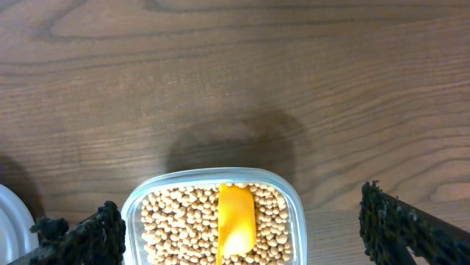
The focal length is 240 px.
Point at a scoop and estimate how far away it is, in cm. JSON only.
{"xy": [237, 221], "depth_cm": 20.6}
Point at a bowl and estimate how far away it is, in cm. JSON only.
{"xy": [225, 175], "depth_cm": 20.7}
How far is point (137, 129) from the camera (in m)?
0.280
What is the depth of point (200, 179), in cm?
20.8
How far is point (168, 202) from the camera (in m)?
0.219
